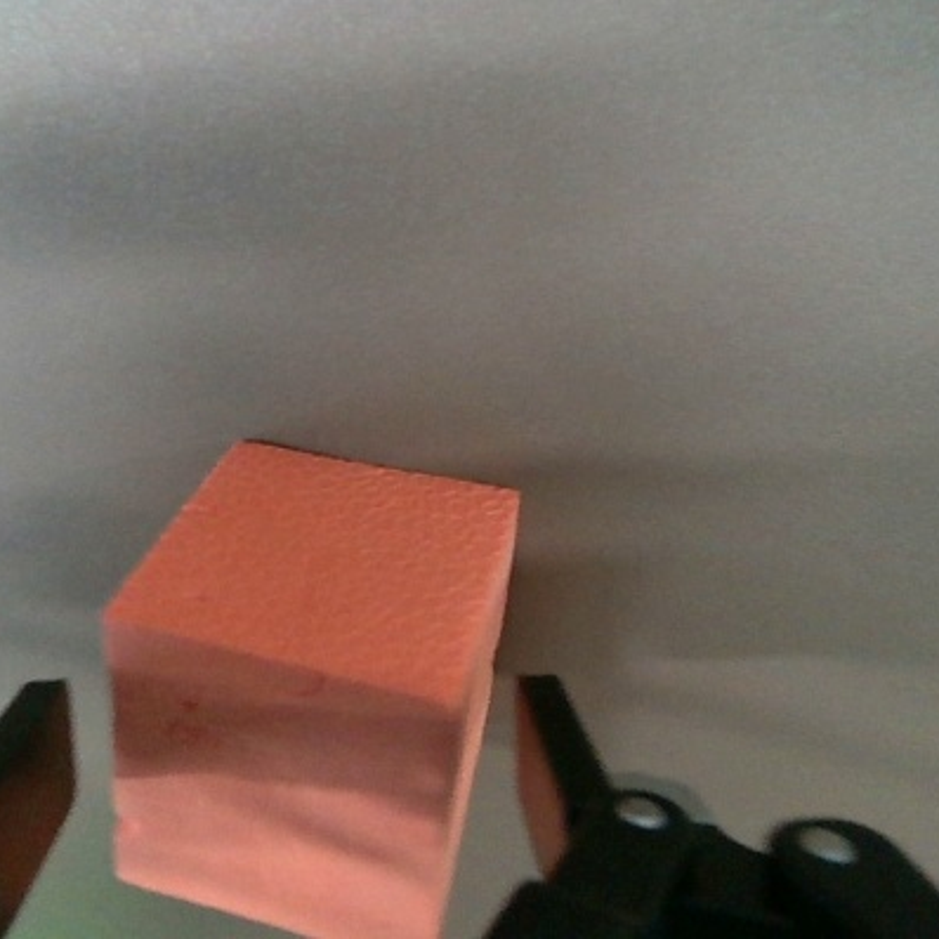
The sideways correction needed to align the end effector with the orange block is 3 millimetres right.
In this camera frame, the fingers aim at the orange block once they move up.
